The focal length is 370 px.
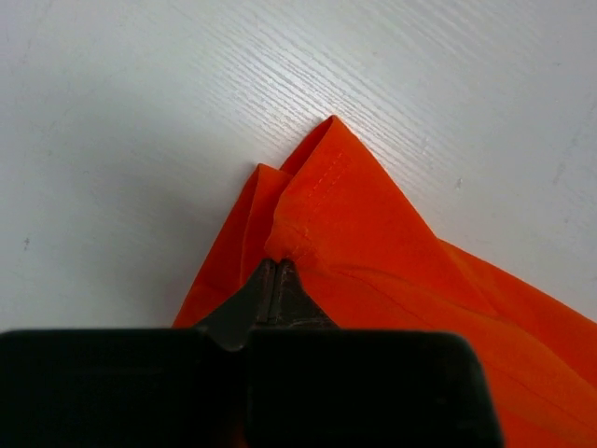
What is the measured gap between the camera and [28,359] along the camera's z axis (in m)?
0.033

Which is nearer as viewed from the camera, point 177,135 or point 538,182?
point 177,135

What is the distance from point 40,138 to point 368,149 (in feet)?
0.547

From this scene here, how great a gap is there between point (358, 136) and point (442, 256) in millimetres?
85

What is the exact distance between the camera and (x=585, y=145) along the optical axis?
0.707 feet

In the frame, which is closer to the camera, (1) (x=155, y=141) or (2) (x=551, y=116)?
(1) (x=155, y=141)

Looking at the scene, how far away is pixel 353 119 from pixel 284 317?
138mm

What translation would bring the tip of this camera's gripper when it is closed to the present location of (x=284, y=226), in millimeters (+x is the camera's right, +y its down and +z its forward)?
(2, -17, 41)

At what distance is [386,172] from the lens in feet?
0.669

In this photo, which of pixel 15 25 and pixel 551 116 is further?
pixel 551 116

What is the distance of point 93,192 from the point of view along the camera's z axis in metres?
0.187

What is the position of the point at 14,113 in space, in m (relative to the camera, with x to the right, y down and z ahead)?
(-0.133, -0.055, 0.174)

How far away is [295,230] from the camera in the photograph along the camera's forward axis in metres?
0.193

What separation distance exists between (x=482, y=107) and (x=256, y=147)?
0.420ft

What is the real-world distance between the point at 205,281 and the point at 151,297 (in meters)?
0.033

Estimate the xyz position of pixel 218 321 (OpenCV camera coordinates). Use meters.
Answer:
(-0.017, 0.022, 0.084)

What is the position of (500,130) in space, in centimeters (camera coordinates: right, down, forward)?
(11.9, -5.5, 20.7)

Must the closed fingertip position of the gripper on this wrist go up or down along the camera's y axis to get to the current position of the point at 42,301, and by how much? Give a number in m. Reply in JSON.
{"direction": "down", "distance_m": 0.024}

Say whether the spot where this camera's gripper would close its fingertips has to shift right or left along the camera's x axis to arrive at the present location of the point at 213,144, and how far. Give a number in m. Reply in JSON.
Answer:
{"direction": "left", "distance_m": 0.035}

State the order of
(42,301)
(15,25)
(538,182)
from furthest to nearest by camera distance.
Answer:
(538,182) → (42,301) → (15,25)

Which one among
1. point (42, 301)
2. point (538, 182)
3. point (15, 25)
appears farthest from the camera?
point (538, 182)

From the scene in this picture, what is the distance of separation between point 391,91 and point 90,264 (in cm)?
18.6

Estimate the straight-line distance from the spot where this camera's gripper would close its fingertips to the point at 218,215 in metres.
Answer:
0.063

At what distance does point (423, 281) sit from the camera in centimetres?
21.5

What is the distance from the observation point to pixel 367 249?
208 millimetres

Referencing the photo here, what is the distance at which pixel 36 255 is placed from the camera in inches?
7.49

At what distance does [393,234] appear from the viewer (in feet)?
0.681
